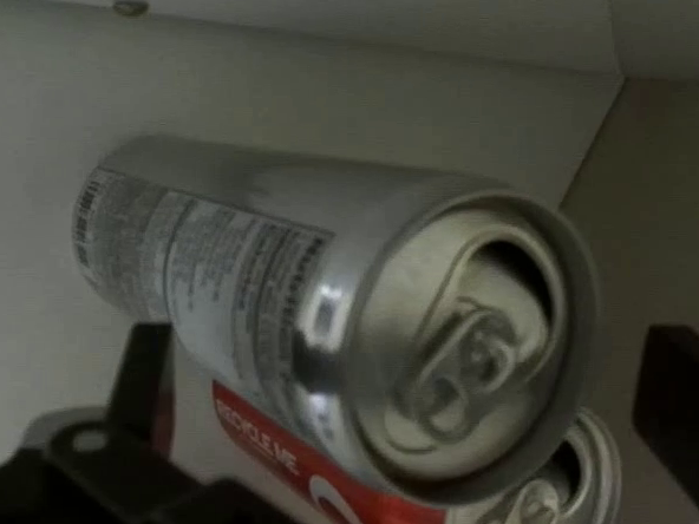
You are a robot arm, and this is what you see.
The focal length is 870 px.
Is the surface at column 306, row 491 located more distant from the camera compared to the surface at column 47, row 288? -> No
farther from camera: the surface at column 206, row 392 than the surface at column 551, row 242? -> Yes
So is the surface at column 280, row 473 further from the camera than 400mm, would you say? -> No
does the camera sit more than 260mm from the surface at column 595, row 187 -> Yes
